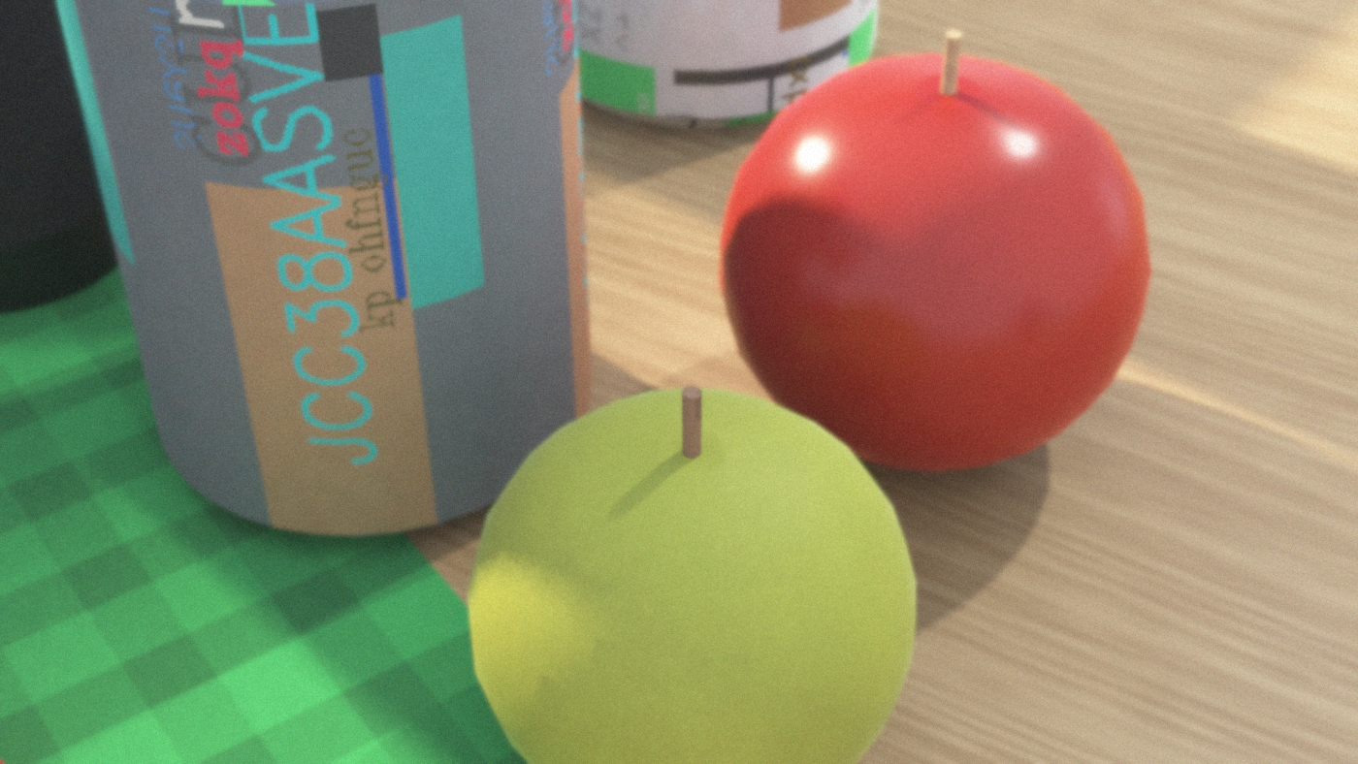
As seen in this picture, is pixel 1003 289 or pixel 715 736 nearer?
pixel 715 736

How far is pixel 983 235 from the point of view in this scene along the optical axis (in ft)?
0.93

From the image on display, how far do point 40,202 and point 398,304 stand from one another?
11.0 centimetres

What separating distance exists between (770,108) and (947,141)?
0.12 metres

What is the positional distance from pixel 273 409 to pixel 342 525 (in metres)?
0.03

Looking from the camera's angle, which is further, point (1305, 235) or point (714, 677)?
point (1305, 235)

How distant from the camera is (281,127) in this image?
10.14 inches

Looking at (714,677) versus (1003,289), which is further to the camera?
(1003,289)

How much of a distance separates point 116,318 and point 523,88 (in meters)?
0.13

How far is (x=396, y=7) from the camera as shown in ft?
0.82

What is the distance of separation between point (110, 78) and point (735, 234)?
101 mm

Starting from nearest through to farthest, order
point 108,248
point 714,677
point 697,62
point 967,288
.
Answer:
1. point 714,677
2. point 967,288
3. point 108,248
4. point 697,62

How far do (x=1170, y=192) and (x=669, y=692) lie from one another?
20.9 centimetres

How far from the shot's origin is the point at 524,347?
0.30m

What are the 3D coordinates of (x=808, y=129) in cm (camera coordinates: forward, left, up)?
(30.0, -2.1, 4.0)

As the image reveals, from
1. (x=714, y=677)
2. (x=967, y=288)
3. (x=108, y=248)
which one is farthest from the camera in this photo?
(x=108, y=248)

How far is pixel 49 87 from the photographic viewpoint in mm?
343

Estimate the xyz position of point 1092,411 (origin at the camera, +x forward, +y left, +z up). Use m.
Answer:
(0.339, -0.075, -0.005)

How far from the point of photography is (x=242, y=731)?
28.2cm

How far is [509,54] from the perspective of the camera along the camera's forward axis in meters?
0.27

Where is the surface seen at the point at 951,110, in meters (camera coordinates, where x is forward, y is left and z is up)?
(0.293, -0.043, 0.043)

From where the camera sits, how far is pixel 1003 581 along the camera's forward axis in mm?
306

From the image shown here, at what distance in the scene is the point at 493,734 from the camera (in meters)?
0.28
